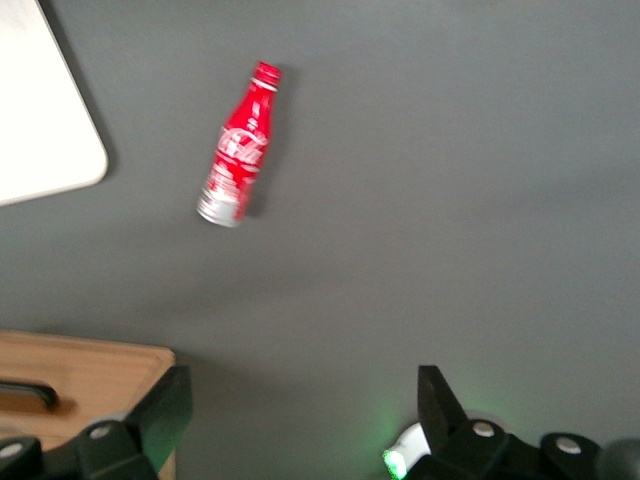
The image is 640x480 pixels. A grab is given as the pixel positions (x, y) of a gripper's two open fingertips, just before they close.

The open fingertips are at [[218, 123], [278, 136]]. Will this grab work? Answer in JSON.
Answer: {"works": true}

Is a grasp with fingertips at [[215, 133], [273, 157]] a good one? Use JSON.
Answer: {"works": true}

